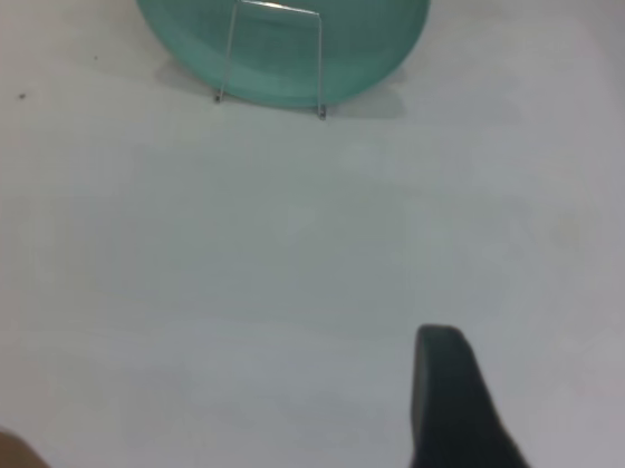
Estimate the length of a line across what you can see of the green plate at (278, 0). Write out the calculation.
Actual size ≈ 21.1 cm
Opposite edges: (148, 25), (424, 25)
Size in the image = 424 − 148 = 276 px
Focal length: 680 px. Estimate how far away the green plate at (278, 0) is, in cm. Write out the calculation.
Depth = focal length × actual size / size in the image = 680 × 21.1 / 276 = 52.0 cm
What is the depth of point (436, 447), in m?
0.086
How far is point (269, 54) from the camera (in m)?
0.551
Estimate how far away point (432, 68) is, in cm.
58.1
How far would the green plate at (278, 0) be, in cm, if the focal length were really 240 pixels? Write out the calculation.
Depth = focal length × actual size / size in the image = 240 × 21.1 / 276 = 18.3 cm
